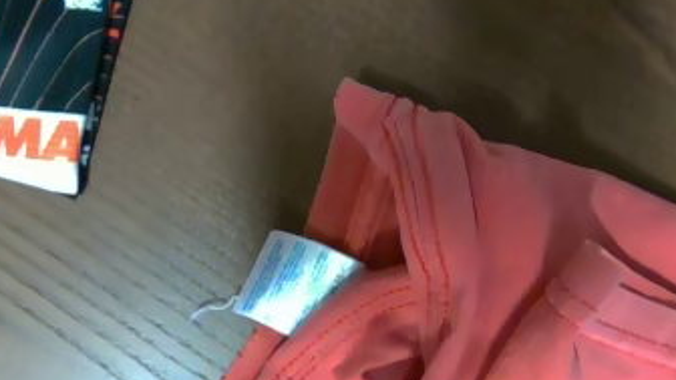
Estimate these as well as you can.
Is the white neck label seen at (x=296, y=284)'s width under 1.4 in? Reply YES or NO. YES
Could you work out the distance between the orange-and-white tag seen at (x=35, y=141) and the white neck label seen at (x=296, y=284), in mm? Straight-line distance, the orange-and-white tag seen at (x=35, y=141) to the white neck label seen at (x=296, y=284): 93 mm.
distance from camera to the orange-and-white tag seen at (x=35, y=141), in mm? The z-distance from the camera to the orange-and-white tag seen at (x=35, y=141) is 202 mm.
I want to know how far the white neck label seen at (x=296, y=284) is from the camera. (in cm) From the viewpoint of this photo, the white neck label seen at (x=296, y=284) is 21.2 cm away.
